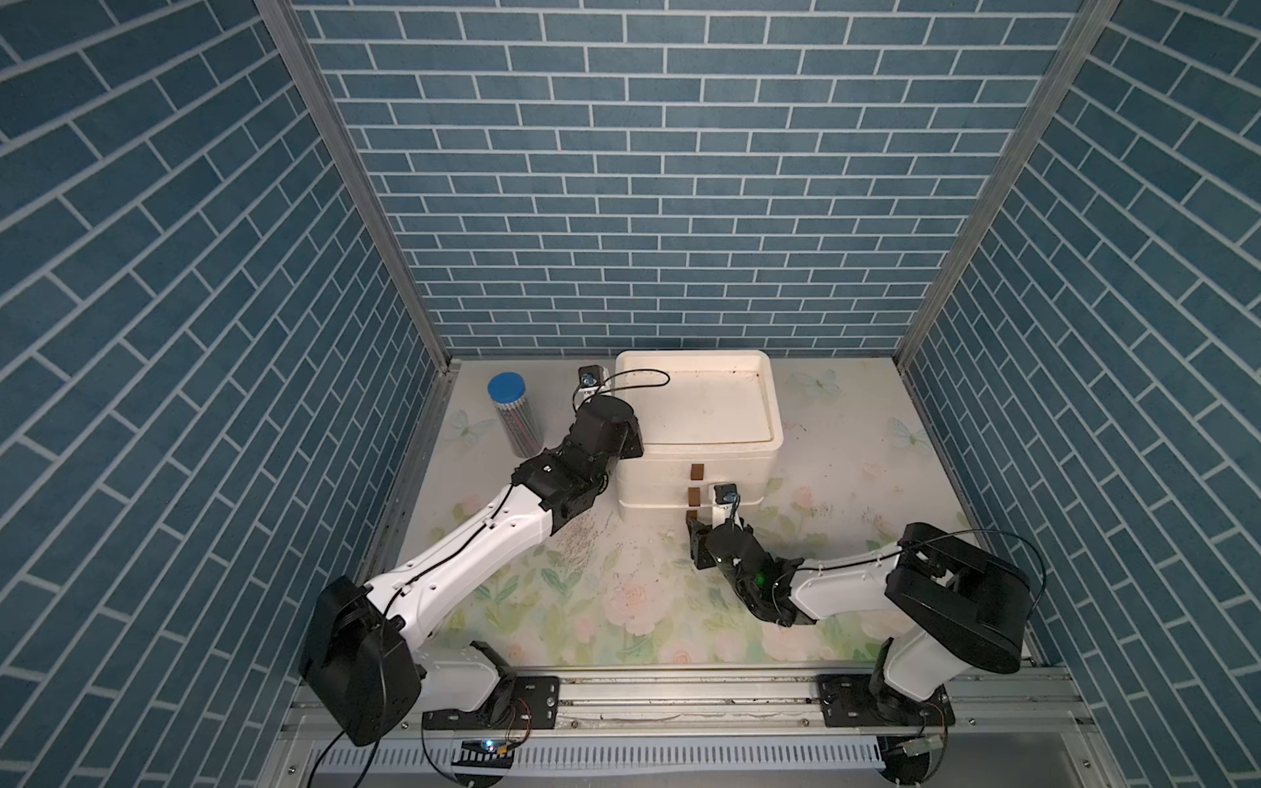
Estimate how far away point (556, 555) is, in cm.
90.9
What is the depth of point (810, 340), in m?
1.24
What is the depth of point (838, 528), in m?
0.95
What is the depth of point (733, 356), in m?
0.85
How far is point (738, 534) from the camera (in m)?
0.69
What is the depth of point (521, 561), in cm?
90.0
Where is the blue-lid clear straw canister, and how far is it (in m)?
(508, 389), 0.903 m
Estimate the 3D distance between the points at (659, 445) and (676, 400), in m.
0.10
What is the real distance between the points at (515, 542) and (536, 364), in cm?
78.9
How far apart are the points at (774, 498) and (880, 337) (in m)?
0.55
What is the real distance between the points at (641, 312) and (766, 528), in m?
0.57
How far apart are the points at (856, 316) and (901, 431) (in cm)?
29.5
